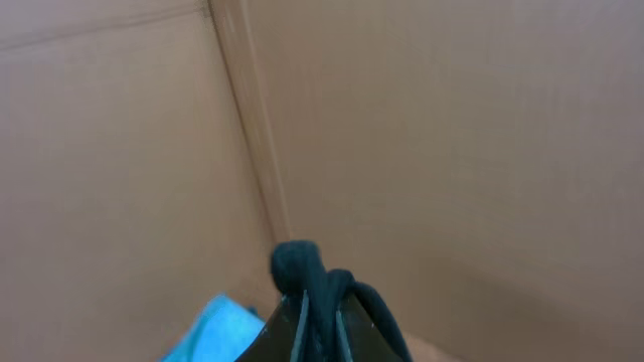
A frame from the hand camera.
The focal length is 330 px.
the spot at (76, 76) distance from viewpoint (inches) = 18.8
the spot at (66, 72) distance from lens (inches) = 18.4
camera-nearest of the spot at (235, 289) and the spot at (71, 227) = spot at (71, 227)
depth to the spot at (518, 283) (inches) = 18.7
sensor-to-spot at (551, 333) distance (inches) = 18.9
the spot at (518, 283) / the spot at (76, 76) distance (inches) = 28.3
